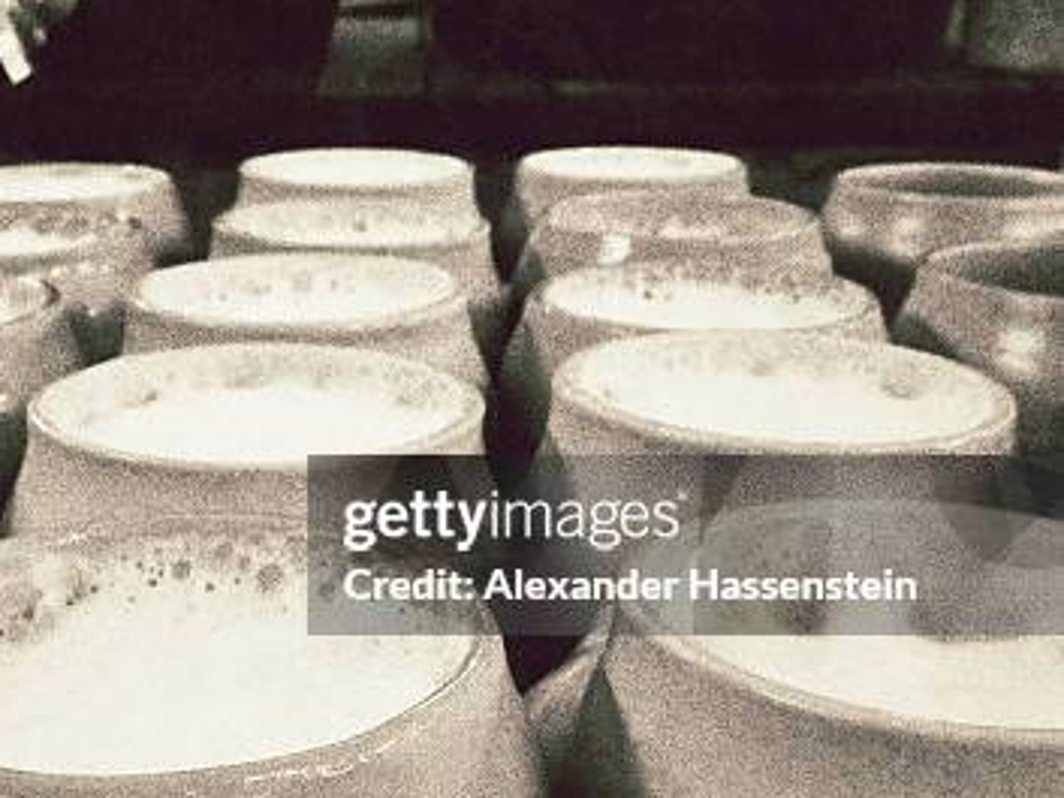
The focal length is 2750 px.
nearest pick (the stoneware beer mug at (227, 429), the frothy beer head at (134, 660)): frothy beer head
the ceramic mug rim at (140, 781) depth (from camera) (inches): 14
